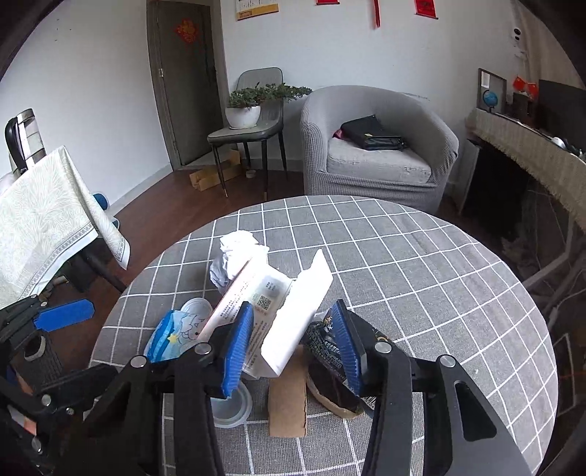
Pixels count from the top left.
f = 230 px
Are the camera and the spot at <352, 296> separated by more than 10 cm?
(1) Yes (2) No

1

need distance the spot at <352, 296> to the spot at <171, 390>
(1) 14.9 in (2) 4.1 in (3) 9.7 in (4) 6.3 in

4

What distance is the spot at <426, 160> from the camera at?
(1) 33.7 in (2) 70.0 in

1

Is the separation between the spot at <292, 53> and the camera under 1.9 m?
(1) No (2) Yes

2

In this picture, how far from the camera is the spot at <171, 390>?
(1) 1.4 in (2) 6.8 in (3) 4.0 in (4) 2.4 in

4

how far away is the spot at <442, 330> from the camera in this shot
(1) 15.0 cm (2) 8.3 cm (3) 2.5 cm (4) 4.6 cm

1

